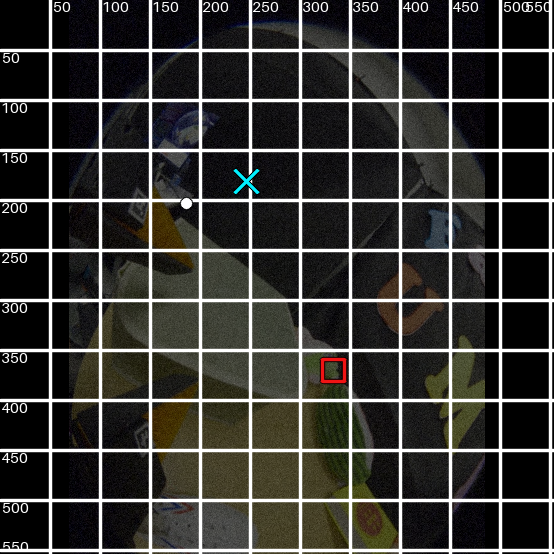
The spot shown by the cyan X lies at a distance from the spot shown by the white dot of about 39.3 centimetres.
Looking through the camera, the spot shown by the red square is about 55.3 centimetres away.
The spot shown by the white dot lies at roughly 94.8 centimetres from the camera.
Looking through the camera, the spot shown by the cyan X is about 90.3 centimetres away.
